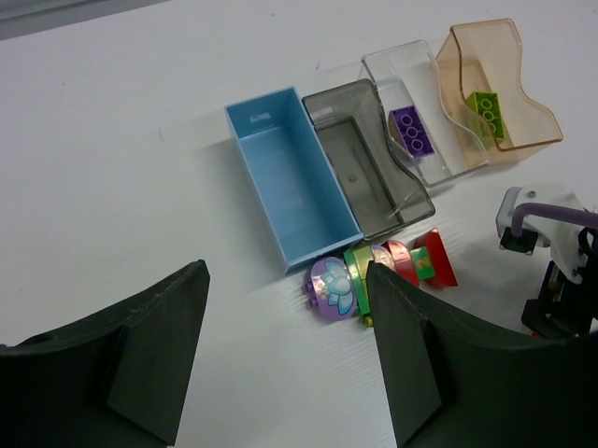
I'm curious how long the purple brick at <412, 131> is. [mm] 63
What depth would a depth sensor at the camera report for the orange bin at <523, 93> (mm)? 425
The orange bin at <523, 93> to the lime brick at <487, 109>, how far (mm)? 42
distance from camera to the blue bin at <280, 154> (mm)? 417
